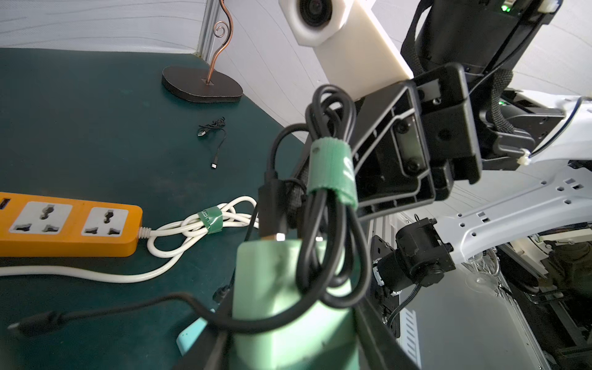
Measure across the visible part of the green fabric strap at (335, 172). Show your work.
Real span: about 1.6 cm
Edge pixels: (308, 170), (353, 174)
Apparent span = sqrt((353 - 308)^2 + (174 - 170)^2) = 45 px
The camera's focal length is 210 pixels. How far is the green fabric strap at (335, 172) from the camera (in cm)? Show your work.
Distance from the camera = focal length * real span / apparent span = 210 * 1.6 / 45 = 7.5 cm
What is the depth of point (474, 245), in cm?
32.7
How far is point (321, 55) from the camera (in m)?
0.119
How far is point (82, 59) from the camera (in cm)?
40.4
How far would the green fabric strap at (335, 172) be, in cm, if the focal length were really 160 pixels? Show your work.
Distance from the camera = focal length * real span / apparent span = 160 * 1.6 / 45 = 5.7 cm
